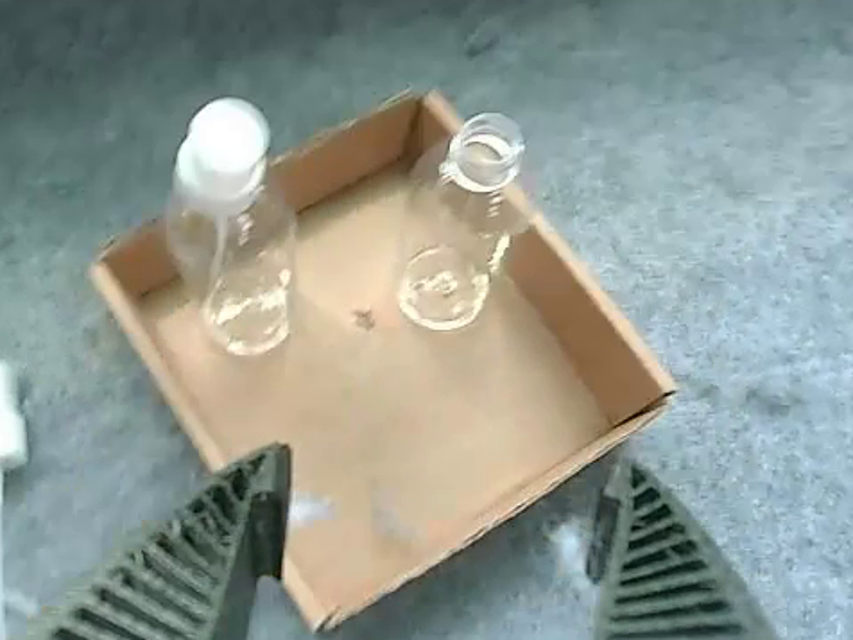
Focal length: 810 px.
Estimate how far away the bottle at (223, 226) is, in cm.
25.1
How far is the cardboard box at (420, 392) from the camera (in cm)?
29.8
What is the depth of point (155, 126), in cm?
36.0
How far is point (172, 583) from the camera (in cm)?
9.9
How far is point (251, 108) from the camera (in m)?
0.37
